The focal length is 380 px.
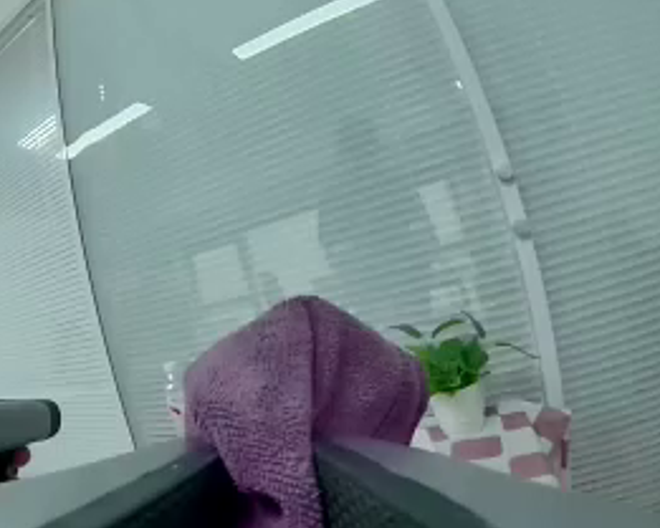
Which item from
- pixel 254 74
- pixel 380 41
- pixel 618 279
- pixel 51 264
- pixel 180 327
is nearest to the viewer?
pixel 618 279

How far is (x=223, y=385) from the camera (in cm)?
9.1

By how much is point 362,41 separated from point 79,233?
3.142ft

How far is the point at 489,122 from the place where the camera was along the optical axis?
2.305 ft

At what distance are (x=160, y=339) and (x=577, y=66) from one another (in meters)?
1.168

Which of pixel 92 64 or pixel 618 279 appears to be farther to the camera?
pixel 92 64

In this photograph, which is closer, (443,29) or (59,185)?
(443,29)

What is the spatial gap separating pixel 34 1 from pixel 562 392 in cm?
205.6

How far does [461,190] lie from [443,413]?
1.384 ft

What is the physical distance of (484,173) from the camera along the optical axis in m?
0.739

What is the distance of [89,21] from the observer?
0.965 meters

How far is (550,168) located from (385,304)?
1.394 feet

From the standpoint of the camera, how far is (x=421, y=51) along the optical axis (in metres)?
0.746

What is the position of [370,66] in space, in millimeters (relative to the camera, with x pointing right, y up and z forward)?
(96, 425, 774)

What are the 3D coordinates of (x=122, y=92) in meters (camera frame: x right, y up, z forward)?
(-0.593, 0.502, 0.943)

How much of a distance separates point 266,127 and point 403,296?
19.21 inches

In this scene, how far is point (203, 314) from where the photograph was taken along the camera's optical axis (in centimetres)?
92.0

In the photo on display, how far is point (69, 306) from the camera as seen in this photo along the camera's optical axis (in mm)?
1039

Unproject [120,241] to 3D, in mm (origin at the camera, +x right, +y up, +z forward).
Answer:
(-590, 61, 975)

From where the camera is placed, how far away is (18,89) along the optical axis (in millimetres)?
1077

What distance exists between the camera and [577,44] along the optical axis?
25.90 inches

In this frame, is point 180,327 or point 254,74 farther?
point 180,327

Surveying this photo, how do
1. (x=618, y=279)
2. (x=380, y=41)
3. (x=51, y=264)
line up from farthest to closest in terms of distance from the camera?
(x=51, y=264), (x=380, y=41), (x=618, y=279)
